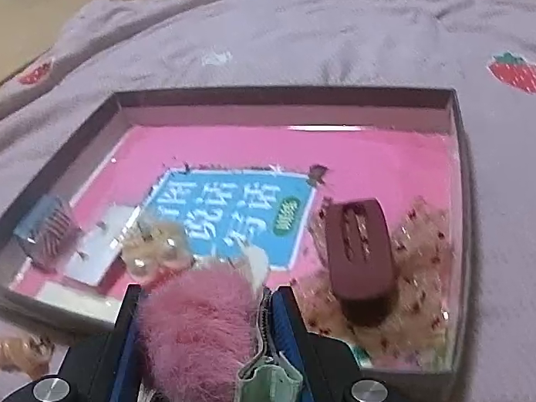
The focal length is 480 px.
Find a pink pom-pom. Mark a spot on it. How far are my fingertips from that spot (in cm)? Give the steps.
Where the fingertips would meet: at (212, 314), depth: about 12.9 cm
Pink pom-pom: at (197, 319), depth: about 10.4 cm
Forward = object depth - fingertip depth = 10.4 - 12.9 = -2.5 cm
Right of the fingertips: about -0.4 cm
Down from the fingertips: about -0.6 cm
Distance = sqrt(forward^2 + right^2 + down^2) = sqrt((-2.5)^2 + (-0.4)^2 + (-0.6)^2) = 2.6 cm
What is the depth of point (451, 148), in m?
0.312
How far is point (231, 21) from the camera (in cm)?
57.8
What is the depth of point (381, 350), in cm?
19.9
